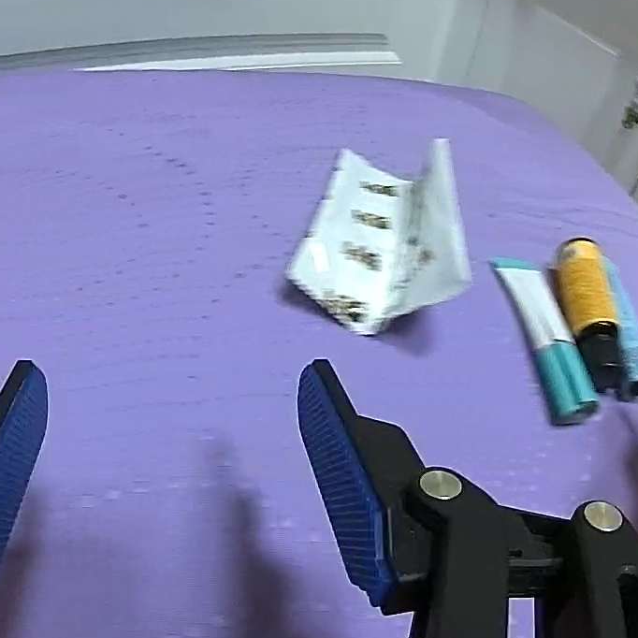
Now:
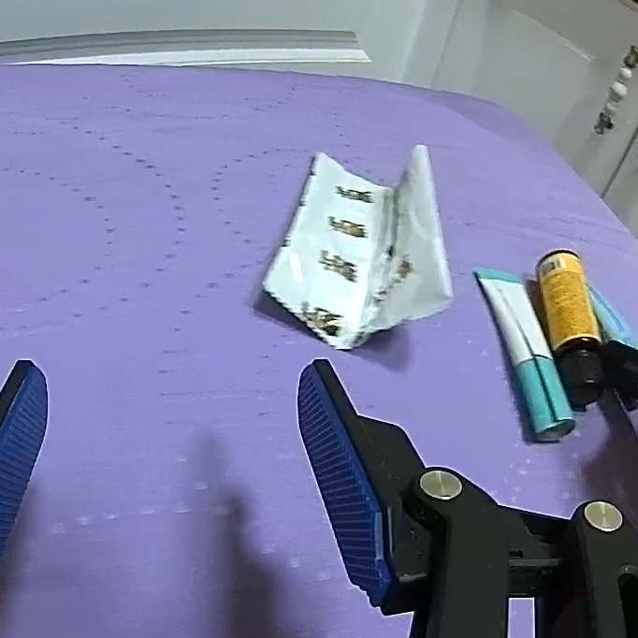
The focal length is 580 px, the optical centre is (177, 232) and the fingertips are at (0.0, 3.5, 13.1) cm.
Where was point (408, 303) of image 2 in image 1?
[430, 289]
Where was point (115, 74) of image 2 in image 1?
[146, 79]
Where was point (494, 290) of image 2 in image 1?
[512, 278]
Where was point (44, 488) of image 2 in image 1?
[54, 486]
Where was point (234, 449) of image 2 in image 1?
[251, 439]
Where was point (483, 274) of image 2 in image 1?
[500, 264]
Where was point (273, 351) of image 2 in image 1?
[297, 337]
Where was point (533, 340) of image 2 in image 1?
[553, 325]
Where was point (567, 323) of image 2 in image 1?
[585, 308]
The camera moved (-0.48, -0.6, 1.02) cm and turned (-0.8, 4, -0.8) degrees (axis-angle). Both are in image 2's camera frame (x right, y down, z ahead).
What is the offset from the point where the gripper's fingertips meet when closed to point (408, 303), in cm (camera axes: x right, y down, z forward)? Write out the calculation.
Match in image 1: (430, 289)
Lens distortion: too large to triangulate
Depth ~ 19.2 cm
Right of the camera ~ 8.2 cm
Down from the camera ~ 2.5 cm
Offset = (right, down, depth) - fingertips = (8.2, 2.5, 19.2) - (0.0, 3.5, 13.1) = (8.2, -1.0, 6.1) cm
Is that point where the fingertips would close? no
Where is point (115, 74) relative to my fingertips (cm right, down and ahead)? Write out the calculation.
Match in image 1: (146, 79)
Lens distortion: small
With the camera's turn undone = (146, 79) rotated by (0.8, -4, 0.8) degrees = (107, 69)
Disparity in x = 107 - 115 = -8 px, too small to triangulate
Depth ~ 34.4 cm
Right of the camera ~ -3.8 cm
Down from the camera ~ -9.7 cm
Offset = (right, down, depth) - fingertips = (-3.8, -9.7, 34.4) - (0.0, 3.5, 13.1) = (-3.8, -13.2, 21.3) cm
Is that point where the fingertips would close? no
